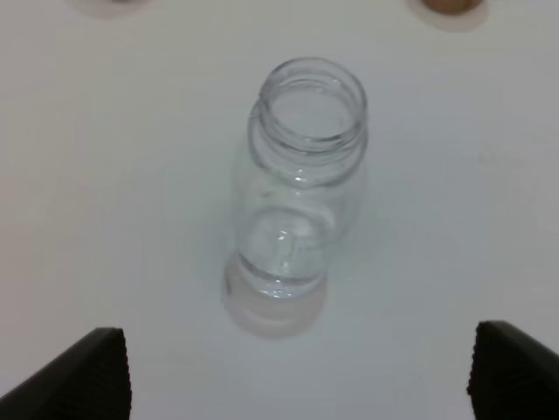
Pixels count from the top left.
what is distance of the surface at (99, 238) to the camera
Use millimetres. 308 mm
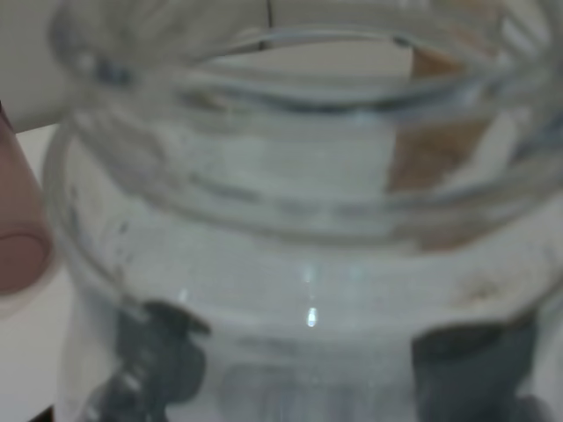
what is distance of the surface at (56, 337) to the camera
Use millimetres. 245 mm
